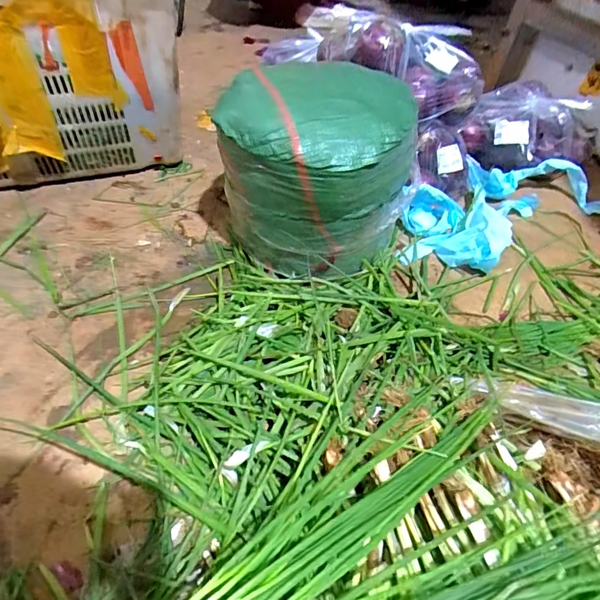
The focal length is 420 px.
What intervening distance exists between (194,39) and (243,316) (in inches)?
32.13

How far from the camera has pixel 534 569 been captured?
1.182ft

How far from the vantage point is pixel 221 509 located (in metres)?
0.435

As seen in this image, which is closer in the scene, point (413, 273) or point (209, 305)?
point (209, 305)

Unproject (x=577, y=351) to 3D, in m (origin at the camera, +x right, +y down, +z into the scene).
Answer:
(0.426, 0.079, 0.640)

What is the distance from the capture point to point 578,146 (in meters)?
0.904

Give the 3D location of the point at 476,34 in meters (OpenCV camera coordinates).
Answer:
(0.546, -0.822, 1.291)

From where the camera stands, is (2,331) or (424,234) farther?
(424,234)

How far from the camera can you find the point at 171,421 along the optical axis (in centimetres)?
51.6

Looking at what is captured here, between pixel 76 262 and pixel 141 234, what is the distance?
11.6 centimetres

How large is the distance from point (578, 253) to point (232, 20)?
1421 mm

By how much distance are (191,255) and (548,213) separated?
0.749 meters

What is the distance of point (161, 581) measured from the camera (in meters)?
0.411

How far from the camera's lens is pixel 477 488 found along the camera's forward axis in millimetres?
433

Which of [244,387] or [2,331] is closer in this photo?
[244,387]

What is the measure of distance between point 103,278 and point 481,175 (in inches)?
29.92

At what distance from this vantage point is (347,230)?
0.620 metres

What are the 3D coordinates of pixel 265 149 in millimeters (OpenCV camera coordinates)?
(-44, -195, 542)

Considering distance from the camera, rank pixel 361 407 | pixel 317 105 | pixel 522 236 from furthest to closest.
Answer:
pixel 522 236, pixel 317 105, pixel 361 407

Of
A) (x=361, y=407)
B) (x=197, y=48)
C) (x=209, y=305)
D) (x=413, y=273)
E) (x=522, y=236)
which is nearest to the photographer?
(x=361, y=407)

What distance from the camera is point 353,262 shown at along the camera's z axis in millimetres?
679

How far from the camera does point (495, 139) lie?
0.884 meters

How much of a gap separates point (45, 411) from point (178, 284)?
10.10 inches
